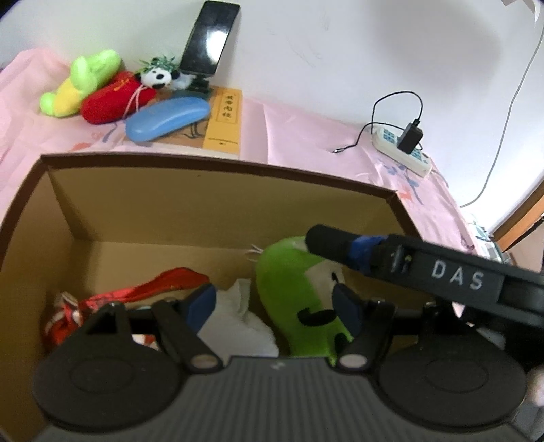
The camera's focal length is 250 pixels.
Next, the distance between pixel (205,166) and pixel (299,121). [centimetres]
37.8 centimetres.
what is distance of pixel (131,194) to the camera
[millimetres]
168 millimetres.
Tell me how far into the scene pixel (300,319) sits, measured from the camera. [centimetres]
15.6 centimetres.
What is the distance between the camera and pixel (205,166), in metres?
0.171 metres.
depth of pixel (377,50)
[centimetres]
42.2 centimetres.
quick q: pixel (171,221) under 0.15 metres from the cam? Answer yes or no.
No.
